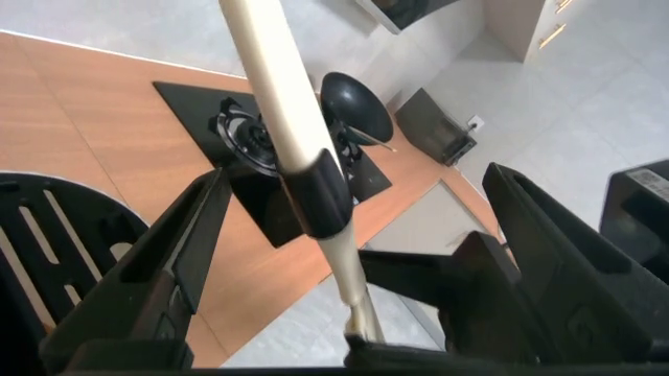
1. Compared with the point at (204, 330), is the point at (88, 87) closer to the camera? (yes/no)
no
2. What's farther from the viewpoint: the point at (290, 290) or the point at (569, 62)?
point at (569, 62)
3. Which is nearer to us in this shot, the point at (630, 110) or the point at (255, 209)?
point at (255, 209)
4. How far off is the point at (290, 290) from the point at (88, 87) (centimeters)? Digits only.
47.7
